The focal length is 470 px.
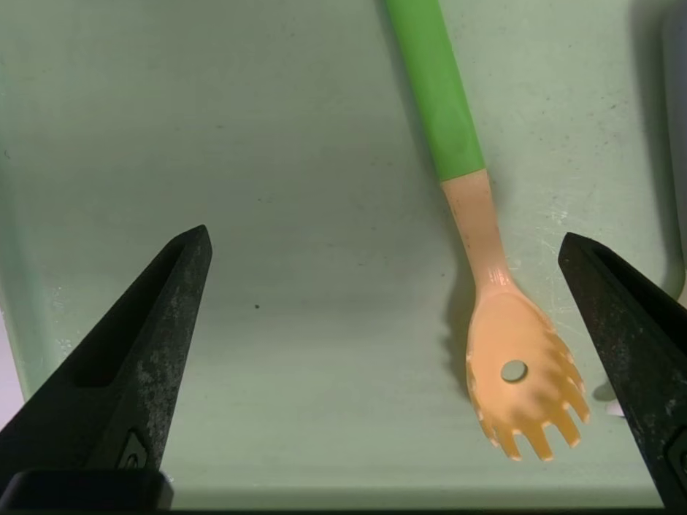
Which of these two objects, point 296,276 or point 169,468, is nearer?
point 296,276

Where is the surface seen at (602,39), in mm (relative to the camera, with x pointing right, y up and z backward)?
(79, 67, -142)

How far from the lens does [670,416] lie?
3.12 inches

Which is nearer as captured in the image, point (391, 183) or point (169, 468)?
point (391, 183)

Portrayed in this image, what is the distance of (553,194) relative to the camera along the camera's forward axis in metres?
0.154

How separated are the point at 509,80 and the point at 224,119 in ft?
0.303

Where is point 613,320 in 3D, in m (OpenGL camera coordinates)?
(0.056, -0.013, -0.096)

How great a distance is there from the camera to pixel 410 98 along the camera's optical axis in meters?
0.150

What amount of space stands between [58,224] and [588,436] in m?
0.211

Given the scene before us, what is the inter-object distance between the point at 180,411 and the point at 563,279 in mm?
152

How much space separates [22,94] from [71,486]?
0.491 ft

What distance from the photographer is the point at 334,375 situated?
6.95 inches

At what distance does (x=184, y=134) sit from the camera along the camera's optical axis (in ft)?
0.517

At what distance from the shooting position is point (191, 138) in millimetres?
158

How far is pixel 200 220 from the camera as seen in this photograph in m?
0.165

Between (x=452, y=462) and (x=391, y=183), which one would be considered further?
(x=452, y=462)

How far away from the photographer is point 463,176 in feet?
0.466
